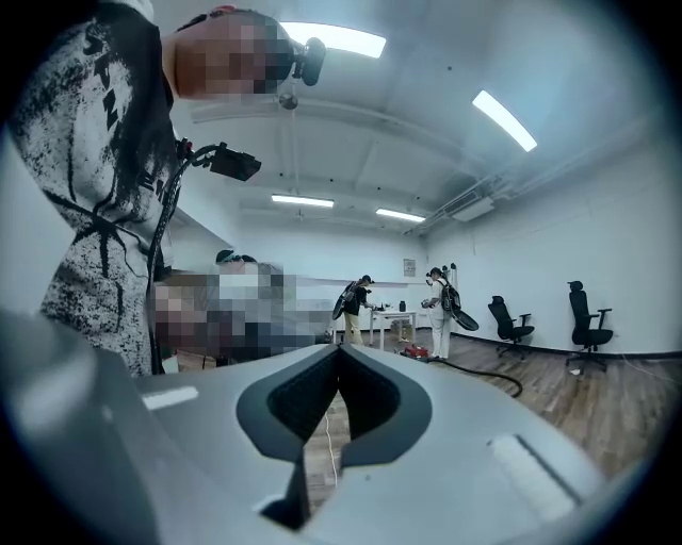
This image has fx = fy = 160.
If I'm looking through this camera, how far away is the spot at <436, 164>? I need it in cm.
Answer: 228.9
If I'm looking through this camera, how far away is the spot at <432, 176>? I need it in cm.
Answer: 255.4
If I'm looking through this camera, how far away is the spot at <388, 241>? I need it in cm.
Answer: 478.3
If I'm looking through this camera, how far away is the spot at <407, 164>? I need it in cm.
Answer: 241.5
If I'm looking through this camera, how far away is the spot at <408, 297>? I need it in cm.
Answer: 463.5
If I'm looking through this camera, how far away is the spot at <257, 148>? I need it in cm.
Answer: 219.9
